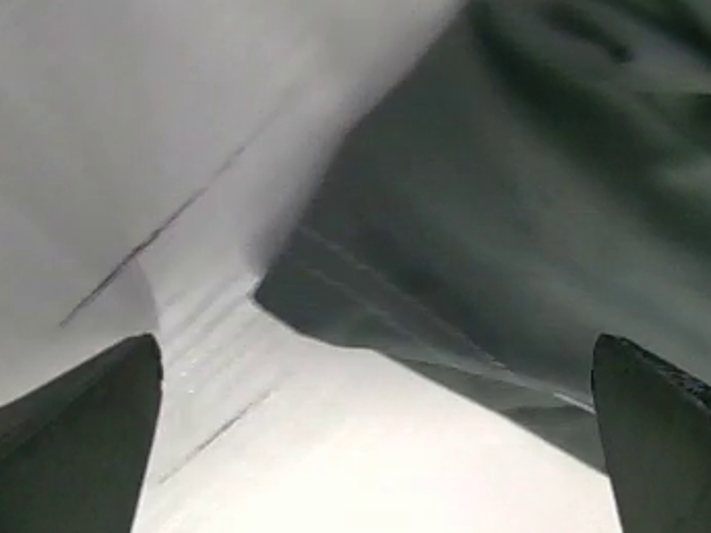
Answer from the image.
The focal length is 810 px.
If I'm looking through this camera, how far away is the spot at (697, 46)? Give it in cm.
It's 14.7 centimeters away.
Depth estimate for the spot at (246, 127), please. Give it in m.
The spot at (246, 127) sits about 0.143 meters away.
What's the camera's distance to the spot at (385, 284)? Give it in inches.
Looks like 6.4 inches.
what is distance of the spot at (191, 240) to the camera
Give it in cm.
About 15.0 centimeters from the camera.
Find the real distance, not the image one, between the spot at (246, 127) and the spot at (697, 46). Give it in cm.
Straight line: 8.4 centimeters.
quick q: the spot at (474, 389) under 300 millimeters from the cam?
Yes
